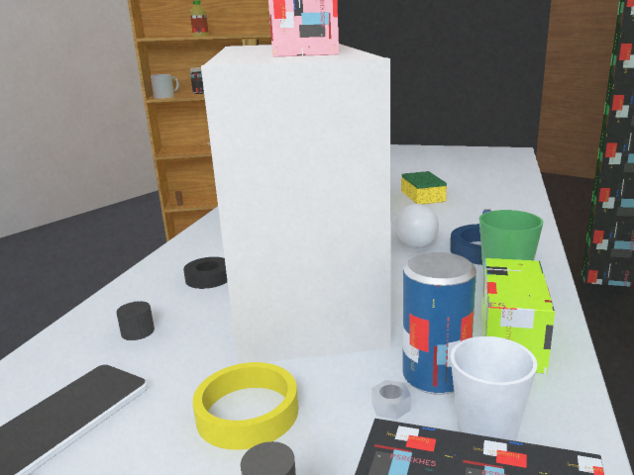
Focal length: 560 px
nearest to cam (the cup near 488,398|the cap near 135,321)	cup
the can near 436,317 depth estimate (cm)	48.5
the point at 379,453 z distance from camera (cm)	38.3
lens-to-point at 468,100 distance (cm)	143.7
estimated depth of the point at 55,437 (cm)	48.9
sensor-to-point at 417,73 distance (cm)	145.0
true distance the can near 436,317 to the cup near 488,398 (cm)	9.1
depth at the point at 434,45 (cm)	141.2
